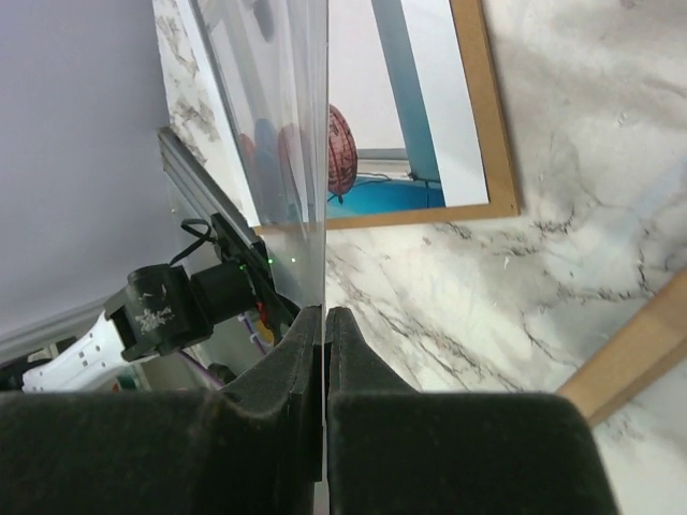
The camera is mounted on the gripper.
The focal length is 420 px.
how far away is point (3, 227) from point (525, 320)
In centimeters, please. approximately 66.2cm
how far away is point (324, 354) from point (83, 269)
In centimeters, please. approximately 71.9cm
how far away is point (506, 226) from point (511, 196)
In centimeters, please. approximately 1.7cm
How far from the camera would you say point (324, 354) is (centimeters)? approximately 9.8cm
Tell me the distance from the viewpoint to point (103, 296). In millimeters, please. approximately 734mm
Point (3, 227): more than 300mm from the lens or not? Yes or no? yes
